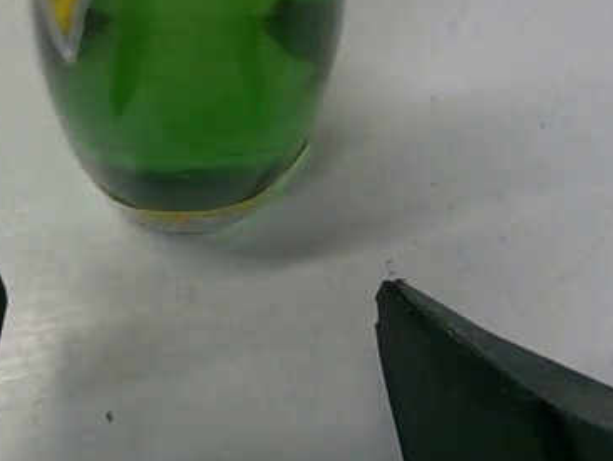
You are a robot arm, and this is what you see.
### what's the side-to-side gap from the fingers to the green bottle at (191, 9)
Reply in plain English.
The lateral offset of the green bottle at (191, 9) from the gripper fingertips is 0.1 inches right.

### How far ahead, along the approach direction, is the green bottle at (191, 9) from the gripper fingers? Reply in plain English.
Moving straight along its axis, the tool tip reaches the level of the green bottle at (191, 9) after 0.3 inches.

